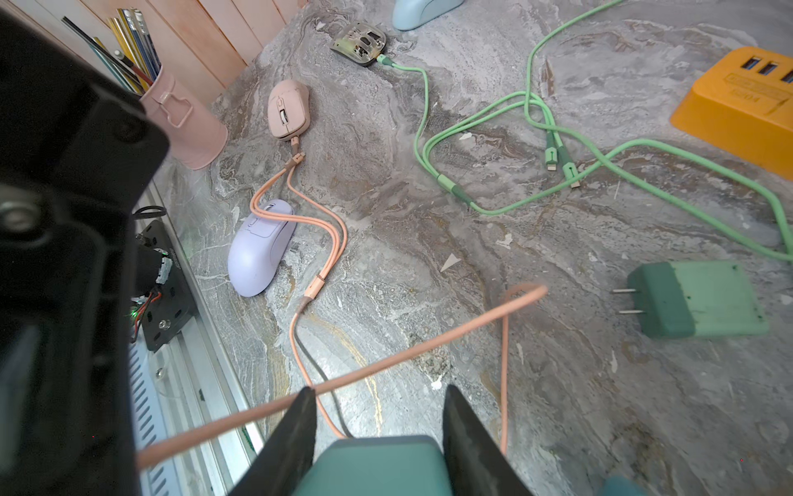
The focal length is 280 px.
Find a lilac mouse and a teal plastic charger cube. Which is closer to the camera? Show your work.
Lilac mouse: at (262, 236), depth ≈ 30.0 cm
Teal plastic charger cube: at (695, 298), depth ≈ 16.0 cm
Depths: 16.0 < 30.0
Closer to the camera: teal plastic charger cube
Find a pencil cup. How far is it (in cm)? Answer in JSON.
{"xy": [196, 133], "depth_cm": 42.5}
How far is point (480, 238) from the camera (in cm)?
24.7
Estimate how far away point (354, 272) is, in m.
0.281
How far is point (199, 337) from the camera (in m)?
0.324
